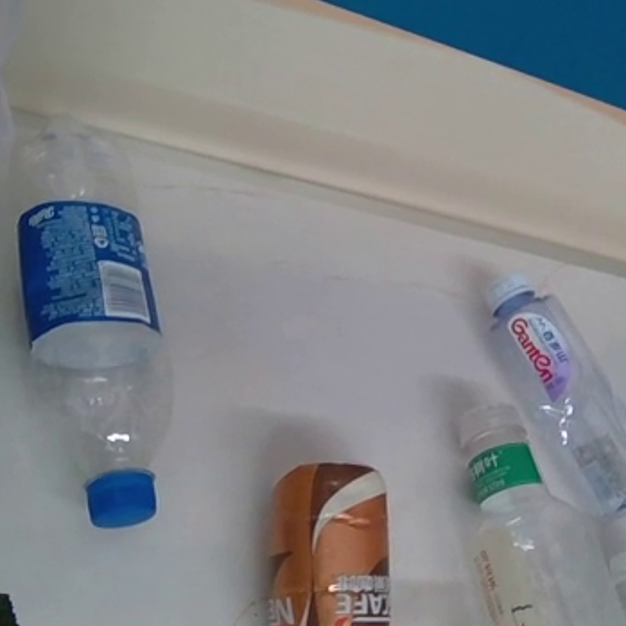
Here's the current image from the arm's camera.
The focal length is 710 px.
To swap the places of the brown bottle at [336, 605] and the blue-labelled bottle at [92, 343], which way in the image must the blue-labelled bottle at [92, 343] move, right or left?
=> right
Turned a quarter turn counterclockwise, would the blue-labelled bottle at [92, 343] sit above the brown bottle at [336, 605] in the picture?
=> no
